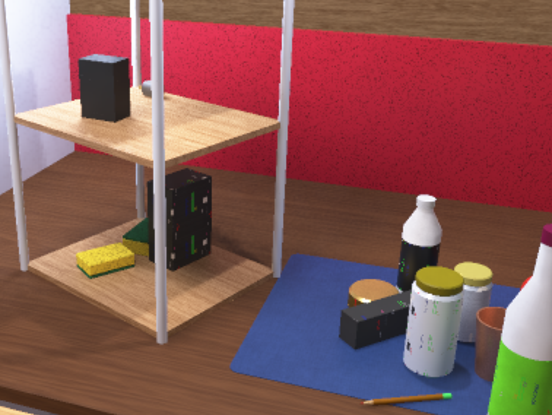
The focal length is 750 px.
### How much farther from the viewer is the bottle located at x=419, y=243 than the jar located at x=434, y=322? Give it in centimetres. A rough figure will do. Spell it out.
Twenty centimetres

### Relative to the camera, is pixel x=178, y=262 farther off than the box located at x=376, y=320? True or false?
True

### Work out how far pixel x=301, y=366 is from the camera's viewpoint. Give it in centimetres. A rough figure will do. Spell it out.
One hundred twelve centimetres

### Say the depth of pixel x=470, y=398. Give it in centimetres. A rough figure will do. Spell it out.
One hundred seven centimetres

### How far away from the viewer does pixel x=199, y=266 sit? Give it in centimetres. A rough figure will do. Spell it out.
One hundred thirty-seven centimetres

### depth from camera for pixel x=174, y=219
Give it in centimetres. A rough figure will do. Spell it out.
One hundred thirty-one centimetres

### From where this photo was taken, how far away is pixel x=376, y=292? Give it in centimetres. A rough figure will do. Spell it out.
One hundred twenty-seven centimetres

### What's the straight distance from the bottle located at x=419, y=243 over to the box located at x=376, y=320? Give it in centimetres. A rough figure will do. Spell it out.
Eighteen centimetres

